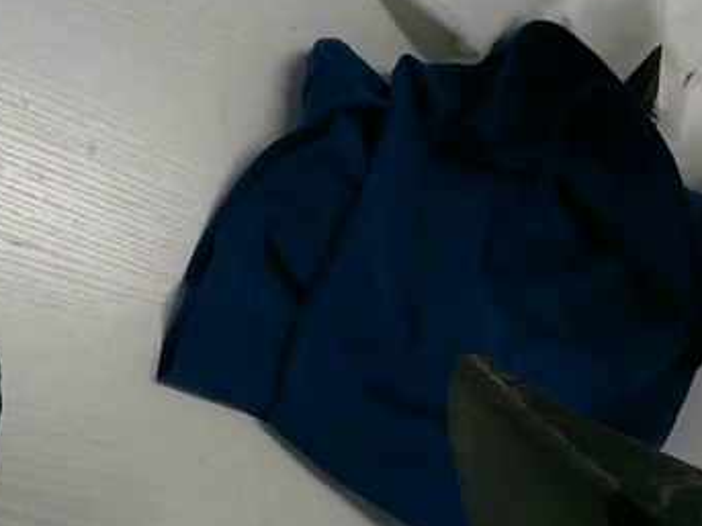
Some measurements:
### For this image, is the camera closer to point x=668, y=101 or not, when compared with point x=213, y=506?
no

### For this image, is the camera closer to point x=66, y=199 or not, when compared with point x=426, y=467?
yes

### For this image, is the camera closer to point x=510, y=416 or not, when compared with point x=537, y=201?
yes

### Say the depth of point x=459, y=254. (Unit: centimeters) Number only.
38.1

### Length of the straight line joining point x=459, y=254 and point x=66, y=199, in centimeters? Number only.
17.9

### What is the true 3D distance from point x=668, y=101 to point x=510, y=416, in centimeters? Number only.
42.3

